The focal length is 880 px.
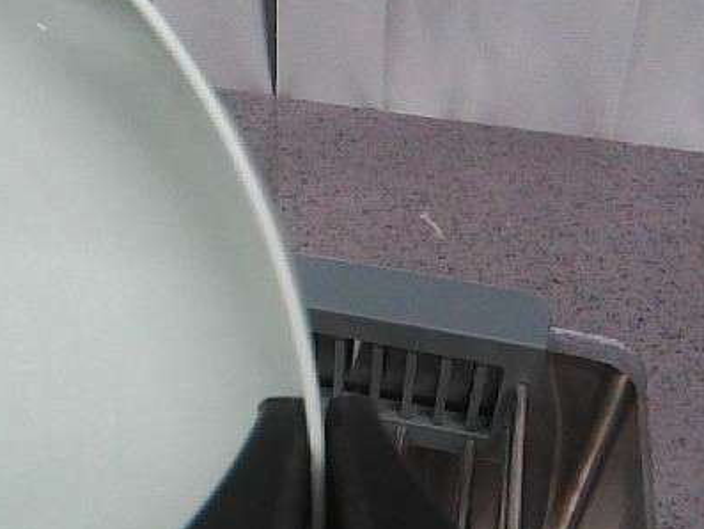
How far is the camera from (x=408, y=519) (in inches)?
3.40

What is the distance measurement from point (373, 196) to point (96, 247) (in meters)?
0.357

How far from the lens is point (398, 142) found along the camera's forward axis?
53.2 centimetres

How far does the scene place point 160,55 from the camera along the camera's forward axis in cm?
11.8

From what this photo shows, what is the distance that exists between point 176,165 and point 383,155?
396 mm

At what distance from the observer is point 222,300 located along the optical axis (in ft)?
0.431

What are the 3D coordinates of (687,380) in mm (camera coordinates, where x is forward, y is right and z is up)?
(392, 146, -51)

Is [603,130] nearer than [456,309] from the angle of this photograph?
No

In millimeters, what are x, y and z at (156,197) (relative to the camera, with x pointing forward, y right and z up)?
(133, -30, 10)

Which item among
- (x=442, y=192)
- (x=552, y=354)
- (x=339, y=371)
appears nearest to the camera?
(x=552, y=354)

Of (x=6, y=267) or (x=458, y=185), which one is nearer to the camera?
(x=6, y=267)

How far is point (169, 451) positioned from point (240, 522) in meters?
0.057

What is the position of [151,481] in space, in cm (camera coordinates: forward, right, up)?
(14.0, -3.2, -3.5)

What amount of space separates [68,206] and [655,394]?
0.310 metres

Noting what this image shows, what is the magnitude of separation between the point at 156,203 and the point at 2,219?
1.12 inches

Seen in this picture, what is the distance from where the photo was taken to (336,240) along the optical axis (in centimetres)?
45.9

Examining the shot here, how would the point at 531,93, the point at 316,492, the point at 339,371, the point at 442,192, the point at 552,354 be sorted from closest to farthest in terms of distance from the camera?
the point at 316,492, the point at 552,354, the point at 339,371, the point at 442,192, the point at 531,93

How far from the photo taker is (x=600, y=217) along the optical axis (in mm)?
481

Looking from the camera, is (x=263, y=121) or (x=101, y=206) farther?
(x=263, y=121)

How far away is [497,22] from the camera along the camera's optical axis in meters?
0.507

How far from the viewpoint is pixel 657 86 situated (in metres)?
0.517

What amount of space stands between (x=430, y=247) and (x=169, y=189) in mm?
332

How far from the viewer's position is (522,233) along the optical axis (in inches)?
18.42
